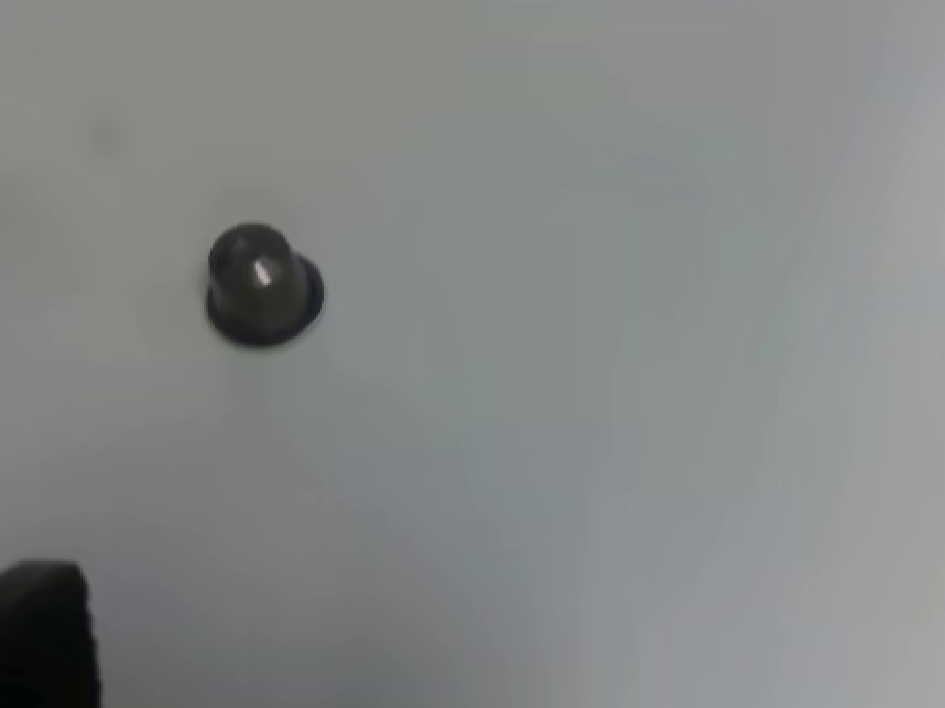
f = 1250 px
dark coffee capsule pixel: column 263, row 290
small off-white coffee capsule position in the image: not in frame
